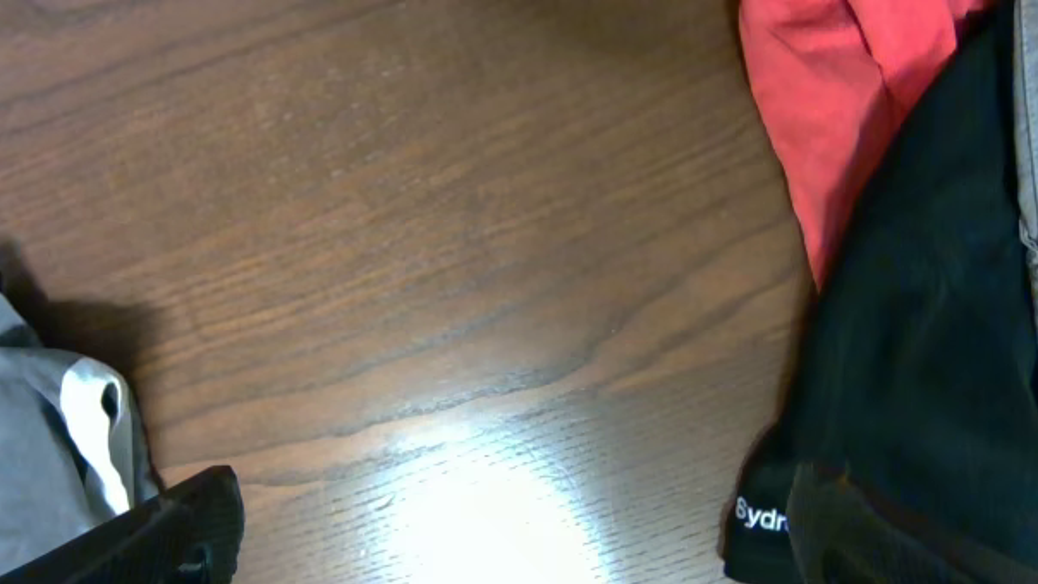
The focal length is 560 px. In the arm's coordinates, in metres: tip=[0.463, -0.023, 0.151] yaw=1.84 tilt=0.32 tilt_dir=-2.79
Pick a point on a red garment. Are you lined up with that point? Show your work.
Red garment: pixel (846, 57)
Where the gripper would land: (521, 347)
Error right in the image ~ 0.133 m
Error up in the image ~ 0.124 m
Image right, in the arm's axes = (cos(yaw), sin(yaw)) = (cos(1.84), sin(1.84)) = (-0.266, 0.964)
Image up, in the arm's axes = (-sin(yaw), cos(yaw)) = (-0.964, -0.266)
Move = error right * image right + error up * image up = 0.133 * (-0.266, 0.964) + 0.124 * (-0.964, -0.266) = (-0.155, 0.095) m
Goal = tip + move = (0.463, -0.023) + (-0.155, 0.095) = (0.308, 0.072) m
Distance to move = sqrt((-0.155)**2 + 0.095**2) = 0.182 m
Lined up (within 0.02 m)? 0.182 >= 0.02, so no
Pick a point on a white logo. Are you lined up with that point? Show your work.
White logo: pixel (769, 517)
Where the gripper would land: (521, 347)
Error right in the image ~ 0.115 m
Error up in the image ~ -0.076 m
Image right, in the arm's axes = (cos(yaw), sin(yaw)) = (cos(1.84), sin(1.84)) = (-0.266, 0.964)
Image up, in the arm's axes = (-sin(yaw), cos(yaw)) = (-0.964, -0.266)
Move = error right * image right + error up * image up = 0.115 * (-0.266, 0.964) + (-0.076) * (-0.964, -0.266) = (0.043, 0.131) m
Goal = tip + move = (0.463, -0.023) + (0.043, 0.131) = (0.506, 0.108) m
Distance to move = sqrt(0.043**2 + 0.131**2) = 0.138 m
Lined up (within 0.02 m)? 0.138 >= 0.02, so no
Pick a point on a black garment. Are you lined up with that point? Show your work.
Black garment: pixel (911, 413)
Where the gripper would land: (521, 347)
Error right in the image ~ 0.171 m
Error up in the image ~ -0.024 m
Image right, in the arm's axes = (cos(yaw), sin(yaw)) = (cos(1.84), sin(1.84)) = (-0.266, 0.964)
Image up, in the arm's axes = (-sin(yaw), cos(yaw)) = (-0.964, -0.266)
Move = error right * image right + error up * image up = 0.171 * (-0.266, 0.964) + (-0.024) * (-0.964, -0.266) = (-0.022, 0.171) m
Goal = tip + move = (0.463, -0.023) + (-0.022, 0.171) = (0.441, 0.148) m
Distance to move = sqrt((-0.022)**2 + 0.171**2) = 0.172 m
Lined up (within 0.02 m)? 0.172 >= 0.02, so no
